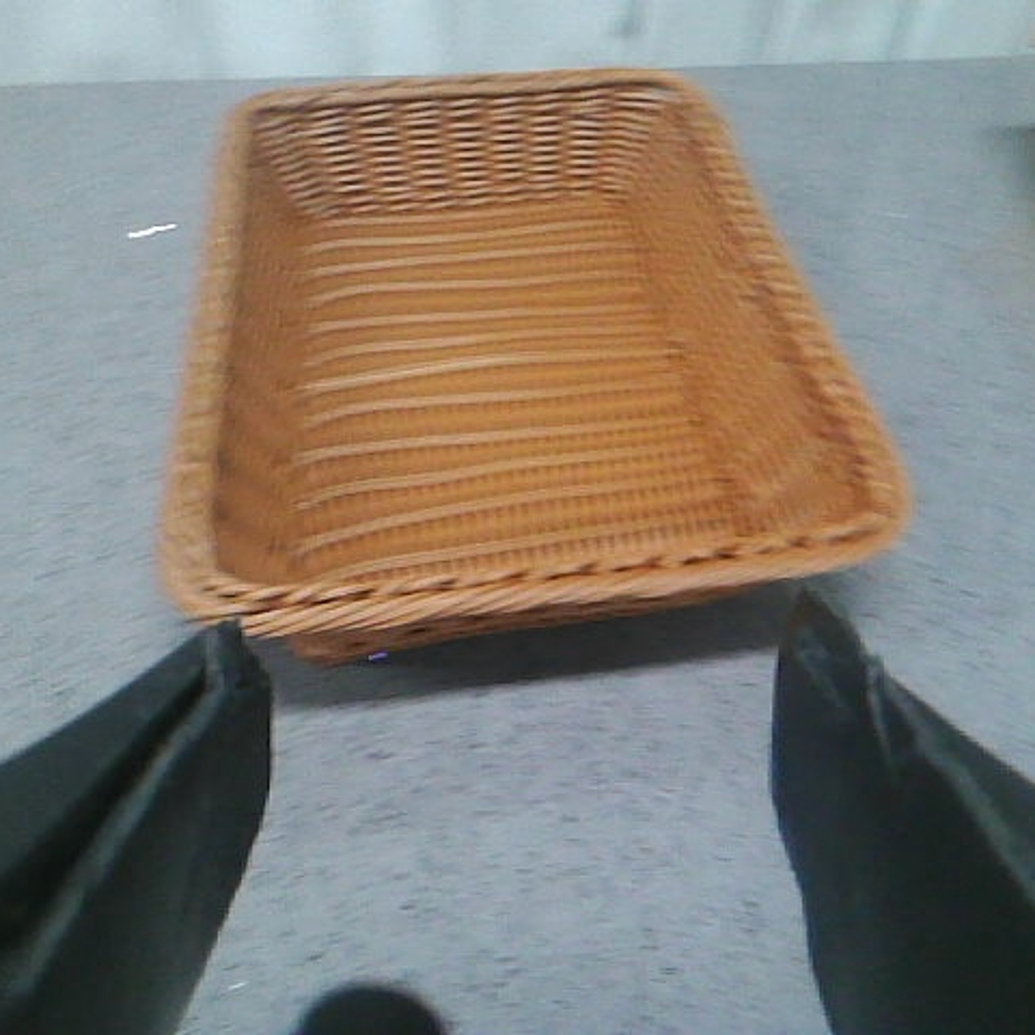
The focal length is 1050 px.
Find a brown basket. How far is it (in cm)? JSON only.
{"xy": [518, 376], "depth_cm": 47.0}
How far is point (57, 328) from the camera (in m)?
0.51
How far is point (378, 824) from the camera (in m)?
0.33
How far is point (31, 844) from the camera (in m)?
0.07
